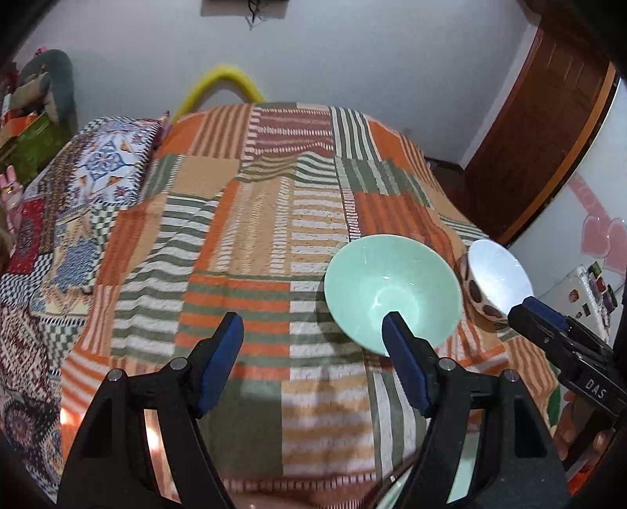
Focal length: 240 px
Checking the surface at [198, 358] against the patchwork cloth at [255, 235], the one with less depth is the surface at [198, 358].
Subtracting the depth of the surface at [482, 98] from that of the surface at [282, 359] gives -43.9 in.
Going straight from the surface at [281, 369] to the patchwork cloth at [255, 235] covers 6.6 in.
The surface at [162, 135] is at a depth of 18.1 in.
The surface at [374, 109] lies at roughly 52.5 in from the camera.
